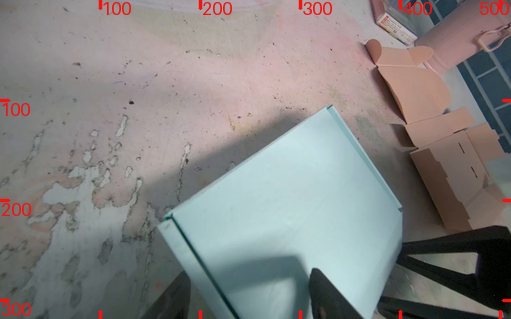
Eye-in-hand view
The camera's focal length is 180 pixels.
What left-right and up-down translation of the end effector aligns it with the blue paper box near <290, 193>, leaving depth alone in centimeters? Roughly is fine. 3 centimeters to the right, 3 centimeters up
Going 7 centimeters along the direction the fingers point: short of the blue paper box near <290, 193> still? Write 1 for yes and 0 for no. 0
